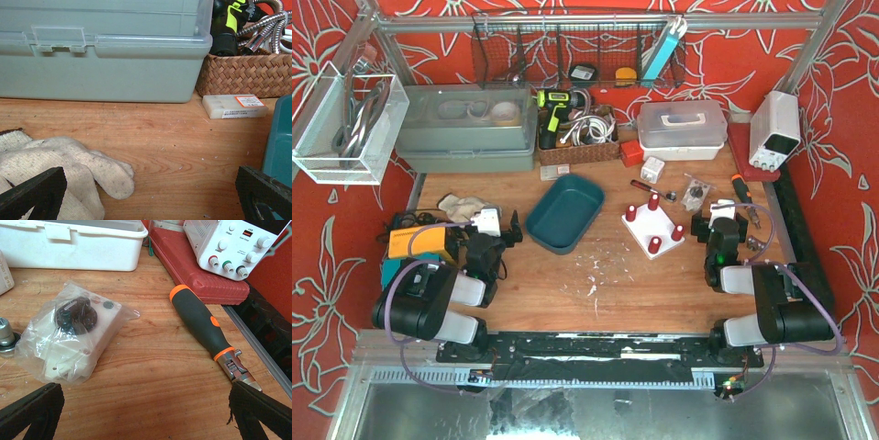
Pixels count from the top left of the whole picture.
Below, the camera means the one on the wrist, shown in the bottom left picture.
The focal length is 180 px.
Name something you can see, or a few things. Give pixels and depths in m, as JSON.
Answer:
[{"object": "orange-black screwdriver", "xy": [201, 323], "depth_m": 0.223}, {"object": "red case", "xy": [201, 275], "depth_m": 0.279}]

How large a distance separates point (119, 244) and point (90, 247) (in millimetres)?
43

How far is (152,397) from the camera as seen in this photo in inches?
6.86

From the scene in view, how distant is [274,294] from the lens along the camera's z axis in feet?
1.019

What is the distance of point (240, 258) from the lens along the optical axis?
267mm

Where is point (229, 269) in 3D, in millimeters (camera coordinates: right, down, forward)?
(130, -90, 268)

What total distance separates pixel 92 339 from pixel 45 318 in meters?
0.048

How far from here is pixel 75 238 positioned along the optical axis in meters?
0.255

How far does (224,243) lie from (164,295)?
0.114m

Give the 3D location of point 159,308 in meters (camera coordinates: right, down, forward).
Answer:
(0.023, -0.032, 0.272)

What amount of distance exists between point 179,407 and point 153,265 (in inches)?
11.05

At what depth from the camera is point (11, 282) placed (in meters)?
0.232

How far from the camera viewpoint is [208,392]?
189 millimetres

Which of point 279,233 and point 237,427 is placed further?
point 279,233

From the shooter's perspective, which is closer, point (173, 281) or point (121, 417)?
point (121, 417)

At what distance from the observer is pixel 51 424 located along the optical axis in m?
0.085

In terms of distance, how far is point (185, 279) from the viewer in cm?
28.6

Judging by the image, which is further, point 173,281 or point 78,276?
point 173,281
